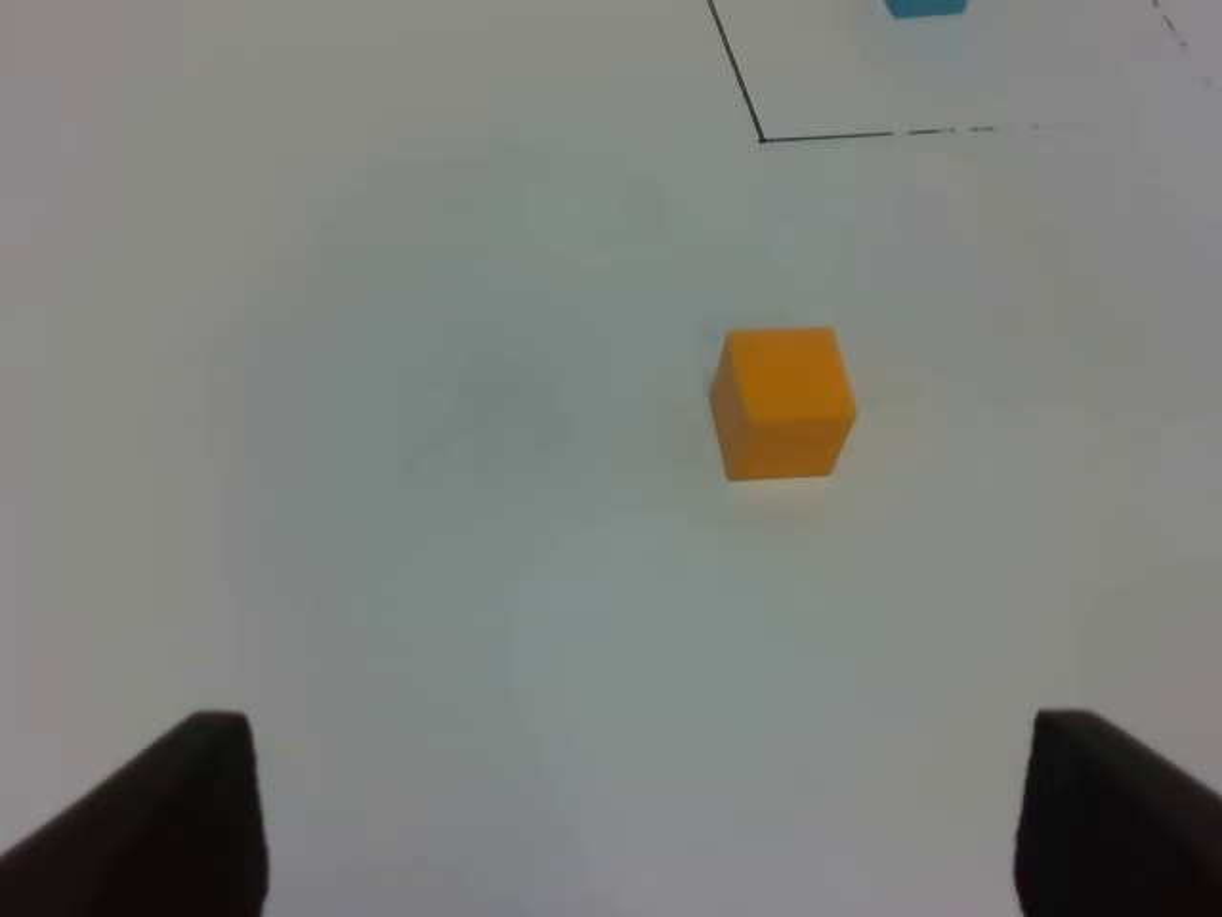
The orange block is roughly 49 mm across.
